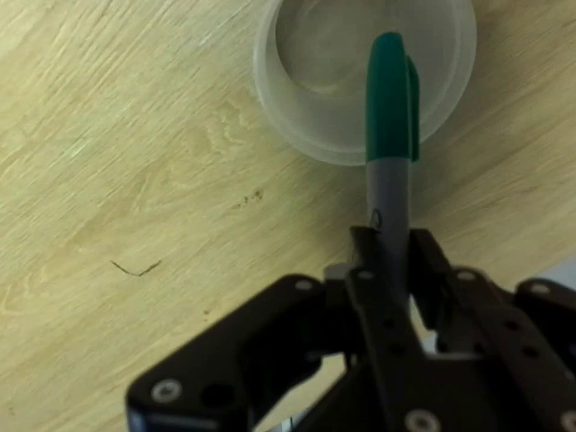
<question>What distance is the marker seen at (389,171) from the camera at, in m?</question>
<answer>It's 0.162 metres away.</answer>
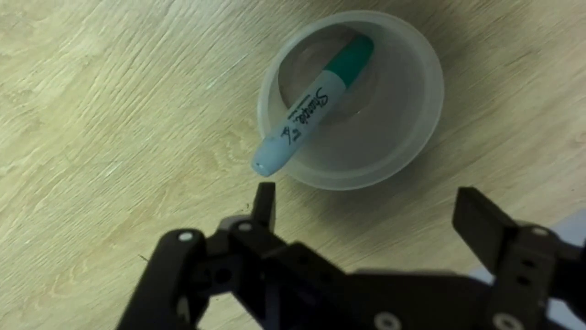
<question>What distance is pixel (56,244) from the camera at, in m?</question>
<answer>It's 0.332 metres away.</answer>
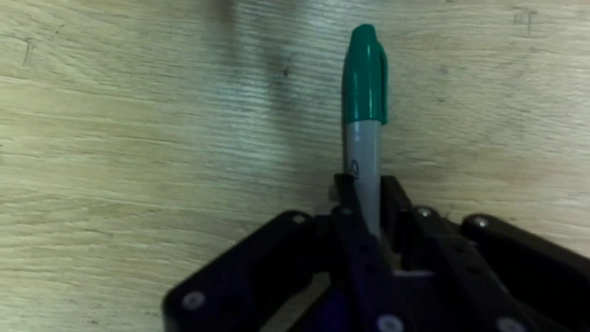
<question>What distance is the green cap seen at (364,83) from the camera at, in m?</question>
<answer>It's 0.167 metres away.</answer>
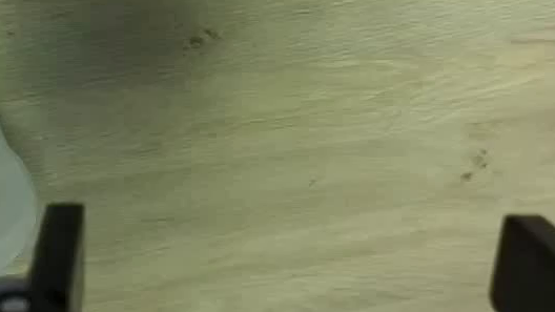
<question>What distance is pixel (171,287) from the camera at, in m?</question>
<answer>It's 0.576 metres away.</answer>
